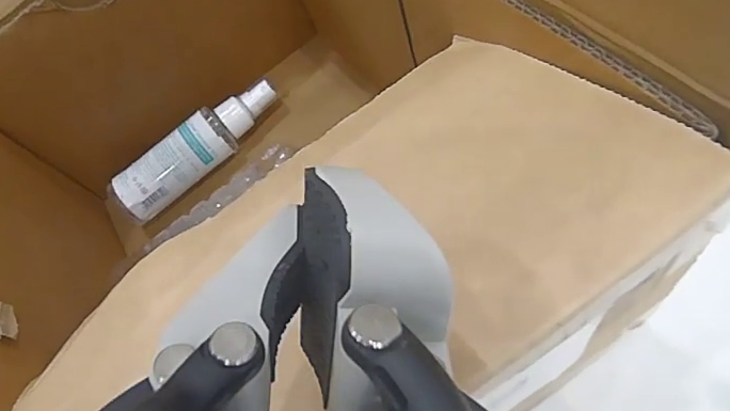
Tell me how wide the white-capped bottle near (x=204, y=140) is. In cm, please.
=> ~3.9 centimeters
